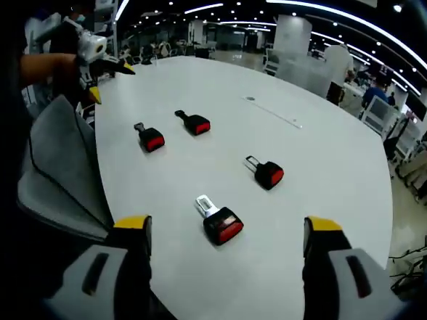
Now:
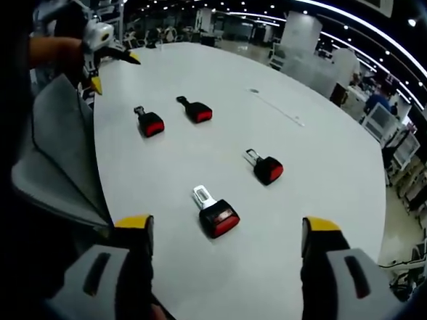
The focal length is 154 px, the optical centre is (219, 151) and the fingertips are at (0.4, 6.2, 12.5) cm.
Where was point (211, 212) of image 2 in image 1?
[215, 220]
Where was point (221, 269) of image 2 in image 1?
[227, 275]
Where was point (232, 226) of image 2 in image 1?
[236, 232]
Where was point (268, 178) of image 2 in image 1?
[269, 183]
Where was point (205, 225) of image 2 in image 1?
[210, 232]
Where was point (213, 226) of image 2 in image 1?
[217, 233]
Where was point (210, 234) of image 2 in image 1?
[215, 241]
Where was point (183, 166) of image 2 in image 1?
[185, 177]
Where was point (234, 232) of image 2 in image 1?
[238, 238]
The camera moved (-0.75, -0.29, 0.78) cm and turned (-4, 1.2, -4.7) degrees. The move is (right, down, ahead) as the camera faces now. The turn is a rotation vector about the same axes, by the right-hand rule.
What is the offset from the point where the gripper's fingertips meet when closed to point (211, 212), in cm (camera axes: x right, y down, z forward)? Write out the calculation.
Same point in image 1: (215, 220)
Lens distortion: small
With the camera's turn undone = (215, 220) rotated by (4, -1.2, 4.7) degrees = (207, 207)
Disparity in y = 207 - 212 = -5 px, too small to triangulate
Depth ≈ 20.9 cm
Right of the camera ≈ -1.2 cm
Down from the camera ≈ 8.9 cm
Offset = (right, down, depth) - fingertips = (-1.2, 8.9, 20.9) - (0.4, 6.2, 12.5) = (-1.6, 2.7, 8.4) cm
Between the fingers? no
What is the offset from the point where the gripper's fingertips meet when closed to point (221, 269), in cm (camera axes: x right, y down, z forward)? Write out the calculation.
Same point in image 1: (227, 275)
Lens distortion: too large to triangulate
Depth ≈ 17.1 cm
Right of the camera ≈ 0.2 cm
Down from the camera ≈ 16.9 cm
Offset = (right, down, depth) - fingertips = (0.2, 16.9, 17.1) - (0.4, 6.2, 12.5) = (-0.2, 10.7, 4.6) cm
Between the fingers? no
